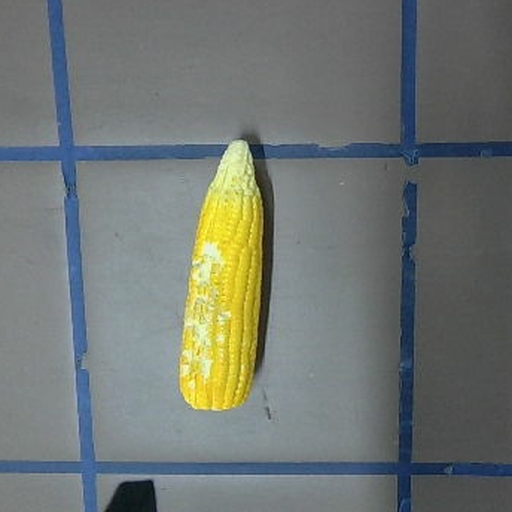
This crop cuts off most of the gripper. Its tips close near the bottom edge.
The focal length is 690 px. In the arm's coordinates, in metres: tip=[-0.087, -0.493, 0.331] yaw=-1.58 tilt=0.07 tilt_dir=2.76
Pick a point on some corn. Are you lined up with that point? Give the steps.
Corn: at (222, 310)
Going straight down, the gripper lands at: (338, 245)
Gap right in the image ≈ -0.079 m
Gap up in the image ≈ -0.039 m
Image right, in the arm's axes = (cos(yaw), sin(yaw)) = (cos(-1.58), sin(-1.58)) = (-0.009, -1.000)
Image up, in the arm's axes = (-sin(yaw), cos(yaw)) = (1.000, -0.009)
Move = gap right · image right + gap up · image up = -0.079 · (-0.009, -1.000) + (-0.039) · (1.000, -0.009) = (-0.038, 0.079) m
New position = tip + move = (-0.087, -0.493) + (-0.038, 0.079) = (-0.125, -0.414) m
Distance to move = √((-0.038)² + 0.079²) = 0.088 m
Lined up (within 0.02 m)? 0.088 ≥ 0.02, so no
